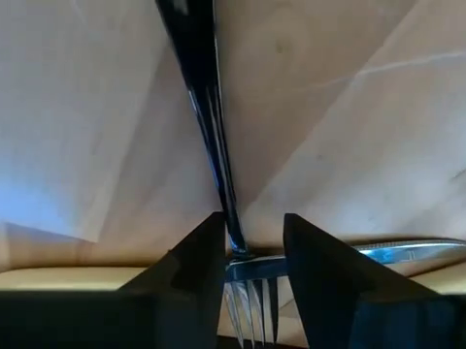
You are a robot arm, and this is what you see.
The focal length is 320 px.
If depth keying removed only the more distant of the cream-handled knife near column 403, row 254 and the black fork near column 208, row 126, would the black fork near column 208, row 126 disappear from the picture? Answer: no
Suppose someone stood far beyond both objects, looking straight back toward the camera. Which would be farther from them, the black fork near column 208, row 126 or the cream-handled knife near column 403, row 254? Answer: the black fork
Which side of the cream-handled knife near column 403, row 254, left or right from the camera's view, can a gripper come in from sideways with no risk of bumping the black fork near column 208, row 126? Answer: right
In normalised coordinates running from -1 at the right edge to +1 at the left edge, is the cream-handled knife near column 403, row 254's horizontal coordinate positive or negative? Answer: negative
